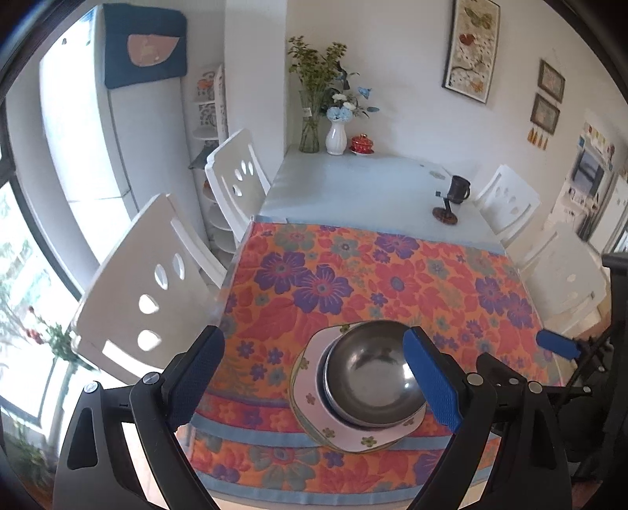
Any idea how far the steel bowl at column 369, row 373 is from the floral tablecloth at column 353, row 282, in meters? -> About 0.240 m, straight-line.
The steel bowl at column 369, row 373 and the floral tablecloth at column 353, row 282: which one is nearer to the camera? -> The steel bowl is the nearer one.
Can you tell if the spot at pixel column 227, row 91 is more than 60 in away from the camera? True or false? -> False
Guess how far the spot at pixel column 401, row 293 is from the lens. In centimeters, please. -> It's about 45.2 cm away.
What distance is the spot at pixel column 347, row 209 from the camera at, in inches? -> Somewhere near 26.5 in.
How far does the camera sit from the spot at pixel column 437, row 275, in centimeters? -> 49.1 cm or so.
